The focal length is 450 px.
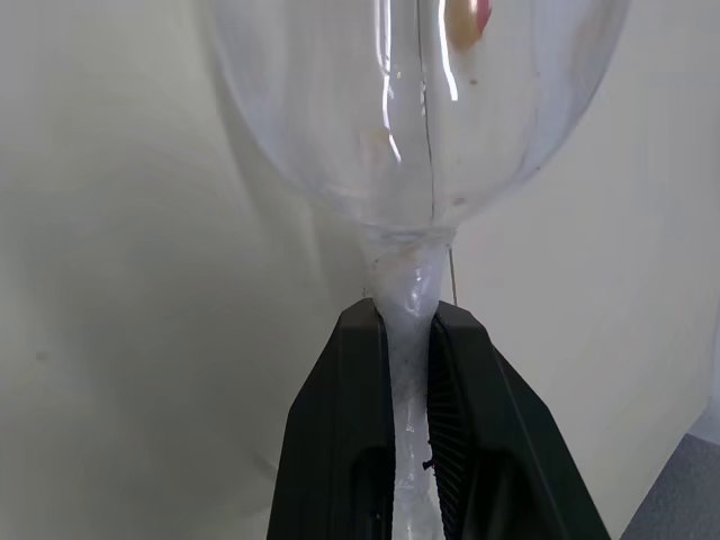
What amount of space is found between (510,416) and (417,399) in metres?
0.02

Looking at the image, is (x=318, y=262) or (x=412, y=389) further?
(x=318, y=262)

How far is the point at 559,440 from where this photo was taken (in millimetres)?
62

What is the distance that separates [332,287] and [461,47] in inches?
2.99

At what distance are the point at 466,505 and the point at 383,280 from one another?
38 mm

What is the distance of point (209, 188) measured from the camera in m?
0.09

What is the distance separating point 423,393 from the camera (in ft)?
0.28

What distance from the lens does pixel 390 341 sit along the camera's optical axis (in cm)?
8.3

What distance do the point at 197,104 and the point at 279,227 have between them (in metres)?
0.03

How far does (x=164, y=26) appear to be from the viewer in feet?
0.28

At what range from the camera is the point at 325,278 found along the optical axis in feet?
0.37

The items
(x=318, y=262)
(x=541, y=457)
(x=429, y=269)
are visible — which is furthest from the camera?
(x=318, y=262)

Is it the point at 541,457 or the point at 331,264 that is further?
the point at 331,264

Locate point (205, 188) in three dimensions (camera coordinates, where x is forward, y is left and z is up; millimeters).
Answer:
(94, 31, 17)

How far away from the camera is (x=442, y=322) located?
3.11 inches

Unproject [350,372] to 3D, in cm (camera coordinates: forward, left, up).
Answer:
(7.0, 0.0, -1.6)

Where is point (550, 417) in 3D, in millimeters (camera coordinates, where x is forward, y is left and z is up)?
(65, -29, -22)

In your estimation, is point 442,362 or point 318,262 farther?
point 318,262

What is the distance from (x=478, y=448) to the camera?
0.203 feet

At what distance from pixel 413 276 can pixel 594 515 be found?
0.142 feet

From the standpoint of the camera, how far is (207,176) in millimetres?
94

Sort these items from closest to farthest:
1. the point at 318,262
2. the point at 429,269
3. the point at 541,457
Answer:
the point at 541,457
the point at 429,269
the point at 318,262
